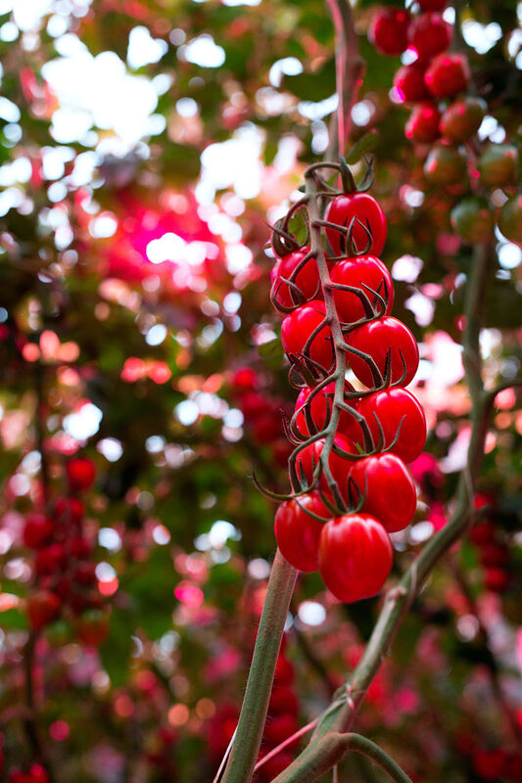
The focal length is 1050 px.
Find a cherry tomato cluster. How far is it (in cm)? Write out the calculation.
Pixel: (354, 421)
Opposite edges: (342, 195), (354, 600)
Apparent span = sqrt((354 - 342)^2 + (600 - 195)^2) = 405 px
Actual span ≈ 16.7 cm
Distance from the camera = focal length * actual span / apparent span = 1050 * 16.7 / 405 = 43.3 cm
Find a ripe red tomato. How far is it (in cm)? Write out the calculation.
Pixel: (355, 557)
Opposite edges: (352, 602), (355, 514)
Apparent span = sqrt((355 - 352)^2 + (602 - 514)^2) = 88 px
Actual span ≈ 3.3 cm
Distance from the camera = focal length * actual span / apparent span = 1050 * 3.3 / 88 = 39.4 cm
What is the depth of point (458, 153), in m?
0.738
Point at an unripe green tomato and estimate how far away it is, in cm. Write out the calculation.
Pixel: (462, 118)
Opposite edges: (444, 137), (482, 100)
Apparent span = sqrt((482 - 444)^2 + (137 - 100)^2) = 53 px
Actual span ≈ 3.6 cm
Distance from the camera = focal length * actual span / apparent span = 1050 * 3.6 / 53 = 71.3 cm
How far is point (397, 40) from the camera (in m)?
0.788
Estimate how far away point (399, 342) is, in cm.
44.3
